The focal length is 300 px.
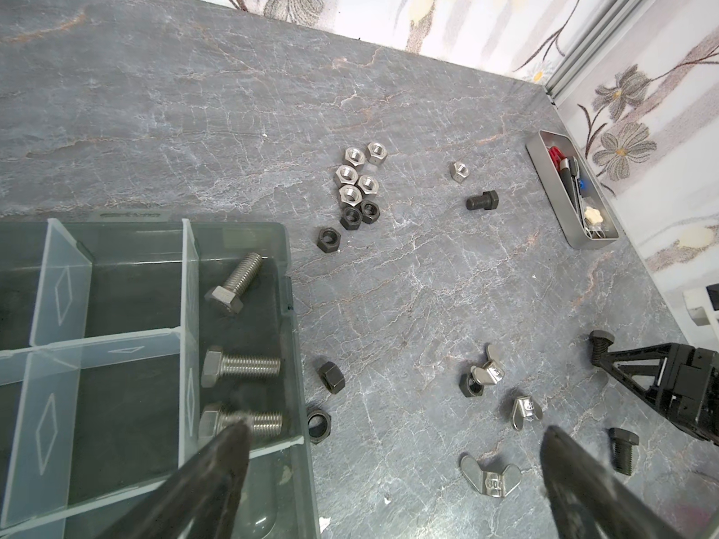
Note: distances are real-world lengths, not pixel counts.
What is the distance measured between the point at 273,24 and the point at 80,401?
0.439 metres

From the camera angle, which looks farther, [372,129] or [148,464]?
[372,129]

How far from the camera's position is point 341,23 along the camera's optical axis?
474 mm

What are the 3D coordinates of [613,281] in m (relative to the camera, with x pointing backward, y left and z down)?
(-0.424, -0.394, 0.018)

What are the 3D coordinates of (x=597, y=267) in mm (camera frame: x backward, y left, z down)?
(-427, -370, -4)

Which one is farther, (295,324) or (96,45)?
(96,45)

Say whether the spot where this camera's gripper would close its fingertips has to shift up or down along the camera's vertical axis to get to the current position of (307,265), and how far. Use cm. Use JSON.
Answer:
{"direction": "up", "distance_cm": 5.3}

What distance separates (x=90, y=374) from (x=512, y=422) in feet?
1.084

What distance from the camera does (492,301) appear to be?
13.38 inches

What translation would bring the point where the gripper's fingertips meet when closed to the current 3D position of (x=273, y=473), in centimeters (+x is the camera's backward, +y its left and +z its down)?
(-13.0, 7.0, 8.5)

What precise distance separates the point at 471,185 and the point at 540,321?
0.194 meters

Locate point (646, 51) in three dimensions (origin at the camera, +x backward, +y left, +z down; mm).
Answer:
(-500, -540, -384)

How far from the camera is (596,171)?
1.984 ft

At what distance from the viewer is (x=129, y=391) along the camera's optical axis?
221mm

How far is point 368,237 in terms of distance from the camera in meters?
0.326

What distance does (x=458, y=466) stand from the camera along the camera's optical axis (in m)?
0.259

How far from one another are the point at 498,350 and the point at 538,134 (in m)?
0.365

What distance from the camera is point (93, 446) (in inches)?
8.11

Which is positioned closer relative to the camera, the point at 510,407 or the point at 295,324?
the point at 295,324

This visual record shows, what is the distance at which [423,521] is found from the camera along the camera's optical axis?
0.236 meters

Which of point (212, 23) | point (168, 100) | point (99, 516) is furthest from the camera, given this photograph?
point (212, 23)

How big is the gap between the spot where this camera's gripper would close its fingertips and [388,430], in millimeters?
180

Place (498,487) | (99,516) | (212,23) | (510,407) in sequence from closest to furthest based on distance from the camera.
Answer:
1. (99,516)
2. (498,487)
3. (510,407)
4. (212,23)

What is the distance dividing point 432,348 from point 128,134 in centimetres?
33.5

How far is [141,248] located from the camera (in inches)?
9.41

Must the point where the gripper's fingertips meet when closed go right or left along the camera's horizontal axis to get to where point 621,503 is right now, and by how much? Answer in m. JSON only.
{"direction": "right", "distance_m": 0.045}

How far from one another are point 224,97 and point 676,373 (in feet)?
1.727
